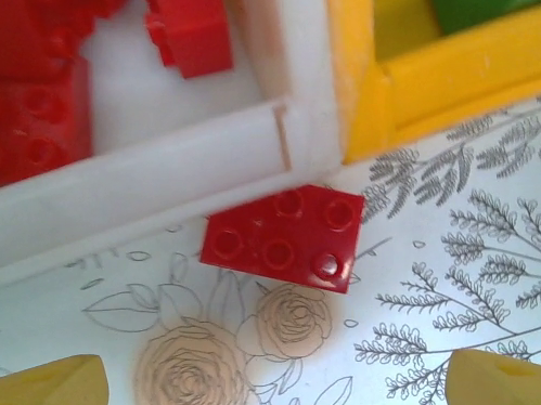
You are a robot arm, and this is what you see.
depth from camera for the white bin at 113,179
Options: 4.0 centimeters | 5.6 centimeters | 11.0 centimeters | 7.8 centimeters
11.0 centimeters
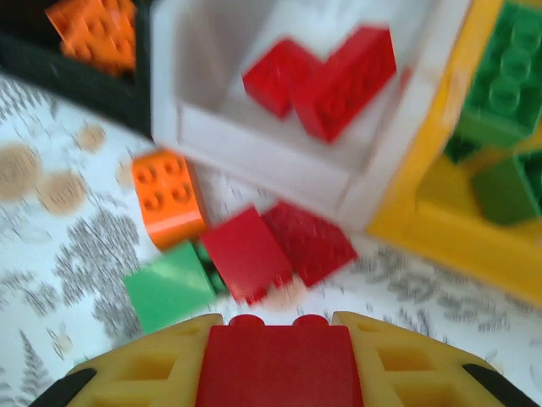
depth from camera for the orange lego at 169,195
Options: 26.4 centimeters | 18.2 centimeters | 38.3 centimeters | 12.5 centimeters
18.2 centimeters
